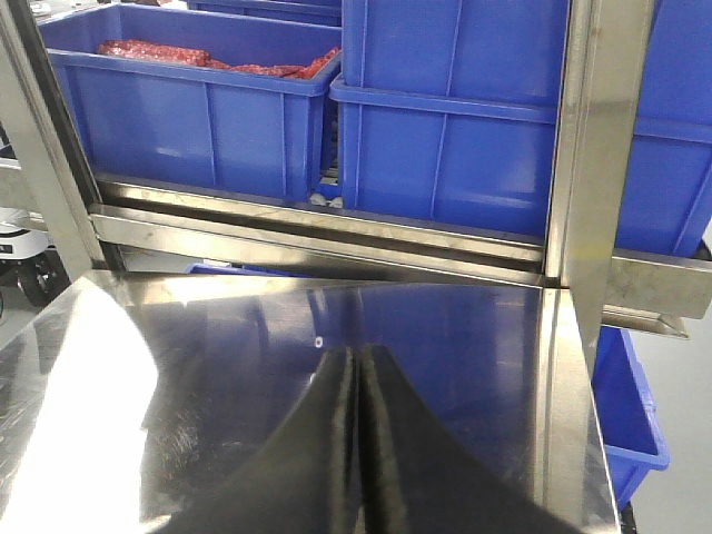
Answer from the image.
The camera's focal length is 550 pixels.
### What's the camera's distance to the spot at pixel (x=302, y=58)? A rough figure will do. Tell me briefly.
Measured from the camera, the spot at pixel (x=302, y=58) is 97 centimeters away.

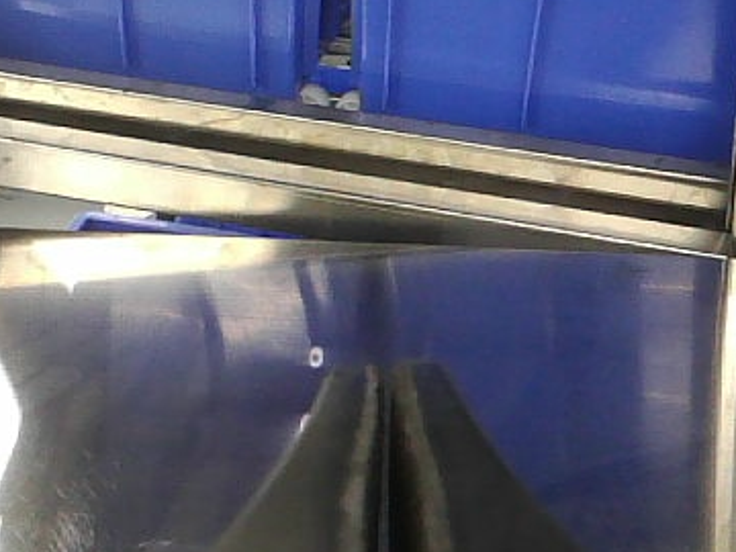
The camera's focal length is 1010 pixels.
### What's the camera's distance to the spot at pixel (x=146, y=76)? A rough figure will do. Tell me briefly.
Measured from the camera, the spot at pixel (x=146, y=76) is 75 centimeters away.

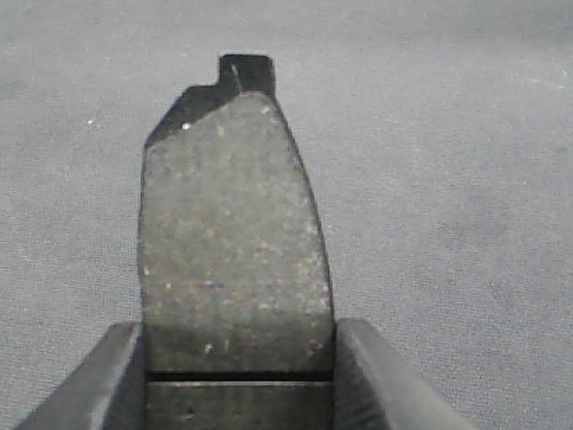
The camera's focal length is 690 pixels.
### What's the camera's distance to the spot at pixel (x=113, y=28)? A rough figure will do. Tell me briefly.
Measured from the camera, the spot at pixel (x=113, y=28) is 69 centimeters away.

